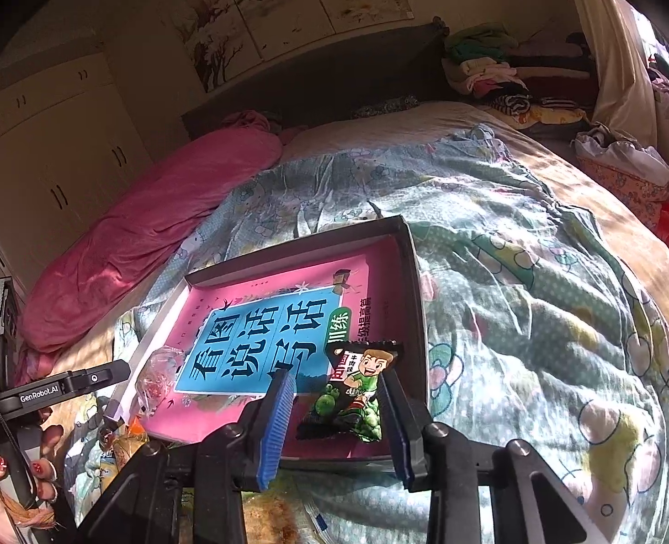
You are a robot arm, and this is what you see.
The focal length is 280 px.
**Question:** Need depth of point (x=353, y=169) from the camera. A rough figure will do.
**Answer:** 20 in

**Question:** Determine whether point (x=400, y=442) is located at a distance greater than 1 in from the camera.
**Answer:** Yes

**Question:** Distance from camera to point (x=415, y=210): does it exceed 10 in?
**Answer:** Yes

**Question:** depth from camera for point (x=165, y=209)
A rough figure will do.
**Answer:** 26 in

**Question:** depth from camera for point (x=406, y=317)
A rough figure will do.
**Answer:** 8 in

